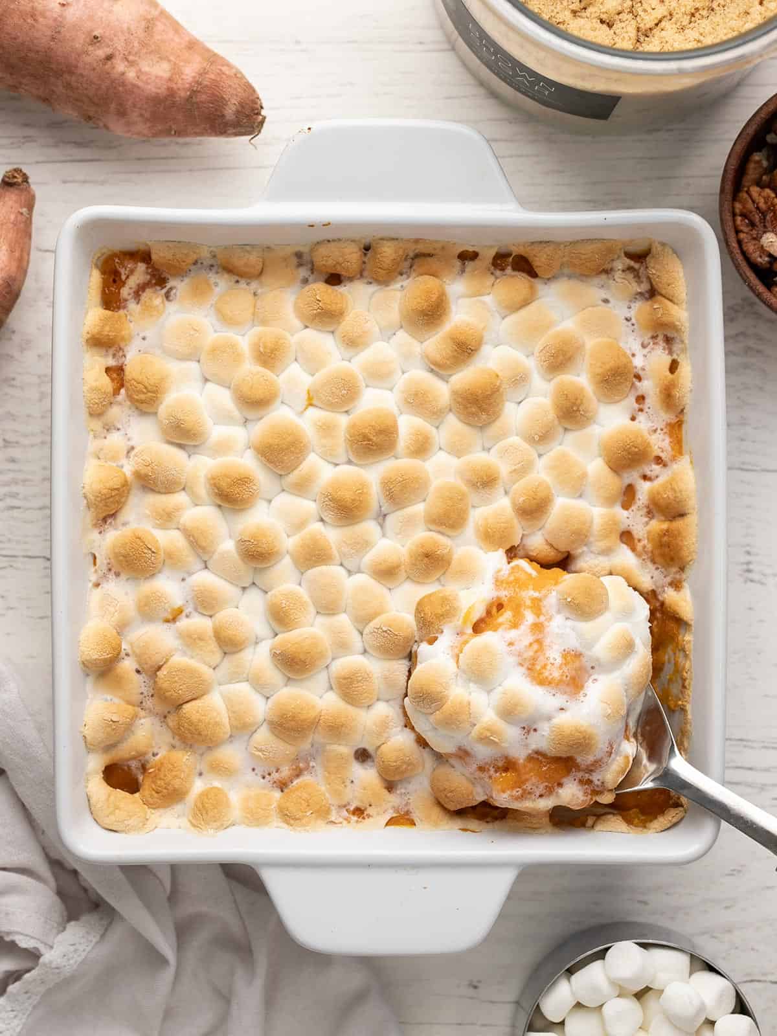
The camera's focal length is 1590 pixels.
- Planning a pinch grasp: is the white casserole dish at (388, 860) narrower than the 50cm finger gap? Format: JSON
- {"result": true}
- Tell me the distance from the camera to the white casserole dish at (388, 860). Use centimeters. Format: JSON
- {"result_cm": 55.4}
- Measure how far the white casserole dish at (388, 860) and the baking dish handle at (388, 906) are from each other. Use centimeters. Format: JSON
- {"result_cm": 1.7}
